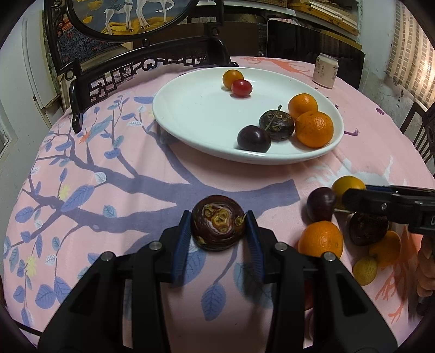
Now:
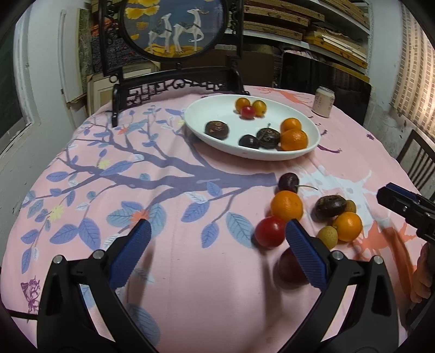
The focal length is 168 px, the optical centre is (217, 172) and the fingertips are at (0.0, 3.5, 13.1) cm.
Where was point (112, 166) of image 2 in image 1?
[73, 195]
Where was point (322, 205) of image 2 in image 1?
[361, 230]
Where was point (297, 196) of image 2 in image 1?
[337, 229]
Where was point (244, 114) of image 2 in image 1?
[236, 90]
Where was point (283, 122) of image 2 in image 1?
[291, 99]
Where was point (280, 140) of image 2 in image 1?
[295, 128]
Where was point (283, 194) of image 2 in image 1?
[318, 228]
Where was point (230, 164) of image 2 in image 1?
[227, 174]
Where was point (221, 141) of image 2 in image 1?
[213, 144]
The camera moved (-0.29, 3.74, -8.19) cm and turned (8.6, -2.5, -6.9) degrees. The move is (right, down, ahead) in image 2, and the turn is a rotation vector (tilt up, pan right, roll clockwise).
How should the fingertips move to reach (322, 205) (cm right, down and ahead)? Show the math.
In image 1: (361, 230)
Lens distortion: too large to triangulate
Depth ≈ 15.8 cm
Right of the camera ≈ 11.7 cm
Down from the camera ≈ 3.7 cm
Offset = (right, down, depth) − fingertips = (11.7, 3.7, 15.8) − (0.0, 3.5, 13.1) = (11.7, 0.2, 2.7) cm
Between the fingers? no
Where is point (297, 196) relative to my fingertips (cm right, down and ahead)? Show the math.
In image 1: (337, 229)
Lens distortion: too large to triangulate
Depth ≈ 15.9 cm
Right of the camera ≈ 8.3 cm
Down from the camera ≈ 2.6 cm
Offset = (right, down, depth) − fingertips = (8.3, 2.6, 15.9) − (0.0, 3.5, 13.1) = (8.3, -0.9, 2.8) cm
Between the fingers? no
